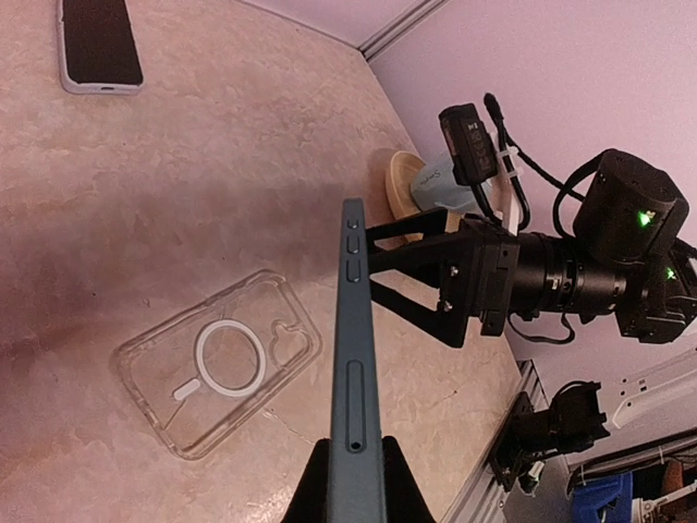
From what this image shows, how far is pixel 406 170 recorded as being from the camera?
1.846ft

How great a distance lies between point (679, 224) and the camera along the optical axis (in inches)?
7.37

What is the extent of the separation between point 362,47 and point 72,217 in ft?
2.440

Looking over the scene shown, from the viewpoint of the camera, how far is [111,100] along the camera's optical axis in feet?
0.828

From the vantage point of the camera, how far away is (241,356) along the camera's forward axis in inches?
10.20

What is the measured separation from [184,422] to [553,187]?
0.661 meters

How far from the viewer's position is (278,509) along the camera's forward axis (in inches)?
8.81

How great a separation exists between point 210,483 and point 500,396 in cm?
46.3

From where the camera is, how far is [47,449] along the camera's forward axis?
0.141 metres

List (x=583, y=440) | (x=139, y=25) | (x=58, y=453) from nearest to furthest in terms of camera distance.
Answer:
1. (x=58, y=453)
2. (x=139, y=25)
3. (x=583, y=440)

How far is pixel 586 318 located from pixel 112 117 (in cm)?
40.2

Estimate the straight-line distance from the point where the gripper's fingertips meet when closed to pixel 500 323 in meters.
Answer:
0.157

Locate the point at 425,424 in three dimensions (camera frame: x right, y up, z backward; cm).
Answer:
(7.9, -17.0, -37.6)

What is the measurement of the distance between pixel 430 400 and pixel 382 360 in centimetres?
8.5

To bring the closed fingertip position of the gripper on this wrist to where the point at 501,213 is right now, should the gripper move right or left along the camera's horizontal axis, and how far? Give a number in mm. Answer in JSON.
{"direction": "right", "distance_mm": 102}

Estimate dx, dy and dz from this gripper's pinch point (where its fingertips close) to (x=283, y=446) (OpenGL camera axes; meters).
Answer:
(-0.048, -0.080, -0.157)

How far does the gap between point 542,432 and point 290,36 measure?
0.689m

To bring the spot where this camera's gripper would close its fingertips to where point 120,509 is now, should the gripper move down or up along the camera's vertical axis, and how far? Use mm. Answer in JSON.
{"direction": "down", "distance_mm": 85}

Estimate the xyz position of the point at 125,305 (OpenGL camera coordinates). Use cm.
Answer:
(-13.9, -2.7, -21.1)

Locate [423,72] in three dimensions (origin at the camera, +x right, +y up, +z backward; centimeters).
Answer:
(15.2, 39.4, -72.4)

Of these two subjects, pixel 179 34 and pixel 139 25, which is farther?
pixel 179 34

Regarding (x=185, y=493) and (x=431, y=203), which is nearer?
(x=185, y=493)

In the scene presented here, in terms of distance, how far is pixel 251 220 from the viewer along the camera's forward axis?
319 millimetres

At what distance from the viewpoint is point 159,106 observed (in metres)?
0.289

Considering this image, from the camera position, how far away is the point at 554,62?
1.857ft

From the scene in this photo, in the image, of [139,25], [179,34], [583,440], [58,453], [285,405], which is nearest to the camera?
[58,453]

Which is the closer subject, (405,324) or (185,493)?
(185,493)
